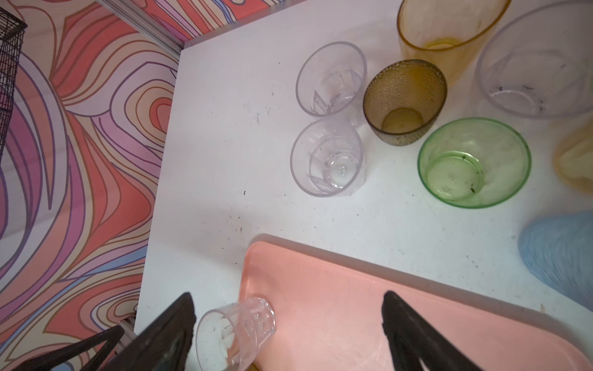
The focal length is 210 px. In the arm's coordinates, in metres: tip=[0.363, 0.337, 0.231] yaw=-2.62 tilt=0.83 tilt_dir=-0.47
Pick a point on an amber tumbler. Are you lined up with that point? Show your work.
Amber tumbler: at (406, 91)
Going straight down, the gripper lands at: (365, 254)
Gap right in the picture ≈ 0.068 m
Gap up in the picture ≈ 0.180 m
Picture right, in the arm's axes = (cos(yaw), sin(yaw)) = (cos(-2.62), sin(-2.62)) = (-0.867, -0.498)
Picture up, in the arm's axes = (-sin(yaw), cos(yaw)) = (0.498, -0.867)
Move = gap right × picture right + gap up × picture up = 0.068 × (-0.867, -0.498) + 0.180 × (0.498, -0.867) = (0.031, -0.190) m
New position = tip + move = (0.363, 0.337) + (0.031, -0.190) = (0.394, 0.147) m
Distance to move = √(0.031² + (-0.190)²) = 0.193 m
Lined up (within 0.02 m)? 0.193 ≥ 0.02, so no
